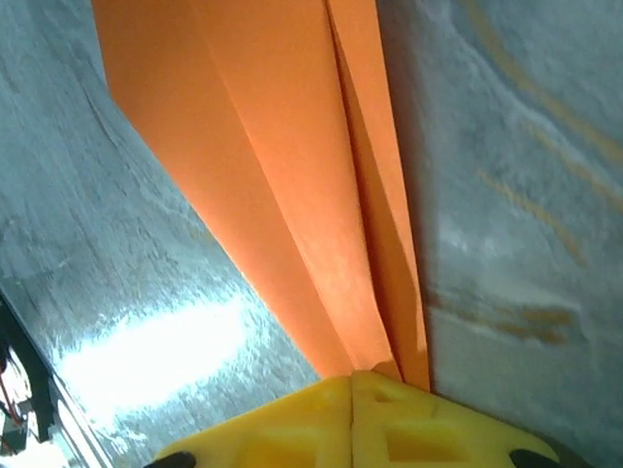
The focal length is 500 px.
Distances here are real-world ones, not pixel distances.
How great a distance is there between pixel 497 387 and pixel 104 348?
7.32 inches

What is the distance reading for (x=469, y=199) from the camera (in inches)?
2.66

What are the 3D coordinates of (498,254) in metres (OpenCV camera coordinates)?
(0.026, 0.003, 0.067)

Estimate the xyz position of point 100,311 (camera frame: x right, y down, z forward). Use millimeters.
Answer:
(-85, 31, 208)

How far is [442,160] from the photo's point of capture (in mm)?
69

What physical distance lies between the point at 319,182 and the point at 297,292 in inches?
1.02

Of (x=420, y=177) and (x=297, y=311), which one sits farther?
(x=297, y=311)

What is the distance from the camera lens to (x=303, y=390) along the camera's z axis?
0.09 m

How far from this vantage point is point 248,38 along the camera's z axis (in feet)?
0.30

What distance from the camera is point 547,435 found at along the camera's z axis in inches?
2.69

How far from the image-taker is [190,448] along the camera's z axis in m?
0.07

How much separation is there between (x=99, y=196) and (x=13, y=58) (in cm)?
8.6

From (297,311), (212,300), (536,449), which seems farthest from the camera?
(212,300)

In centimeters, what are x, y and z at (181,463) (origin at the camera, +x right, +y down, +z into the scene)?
(-1.6, 2.9, 6.4)

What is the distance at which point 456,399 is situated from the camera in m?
0.08

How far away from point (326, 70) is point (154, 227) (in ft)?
0.29

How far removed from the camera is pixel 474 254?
0.228 feet

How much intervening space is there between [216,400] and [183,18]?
10.3 centimetres

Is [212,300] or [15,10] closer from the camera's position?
[212,300]

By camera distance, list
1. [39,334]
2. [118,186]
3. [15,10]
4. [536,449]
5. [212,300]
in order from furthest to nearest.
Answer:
[39,334] > [15,10] > [118,186] > [212,300] > [536,449]

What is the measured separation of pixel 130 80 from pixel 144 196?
0.03 metres

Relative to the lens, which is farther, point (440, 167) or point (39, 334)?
point (39, 334)

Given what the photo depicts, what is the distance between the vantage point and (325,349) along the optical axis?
9.9 centimetres
